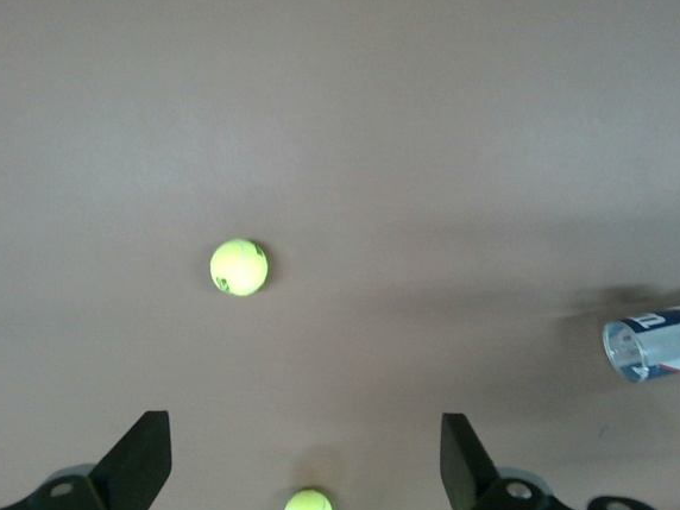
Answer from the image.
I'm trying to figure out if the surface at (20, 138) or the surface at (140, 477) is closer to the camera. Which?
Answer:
The surface at (140, 477).
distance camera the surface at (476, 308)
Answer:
60.8 cm.
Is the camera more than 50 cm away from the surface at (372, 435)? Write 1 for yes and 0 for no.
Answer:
1
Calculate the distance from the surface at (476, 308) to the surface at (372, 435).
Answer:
22.6 cm.
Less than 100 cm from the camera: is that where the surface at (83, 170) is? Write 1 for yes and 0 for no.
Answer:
1
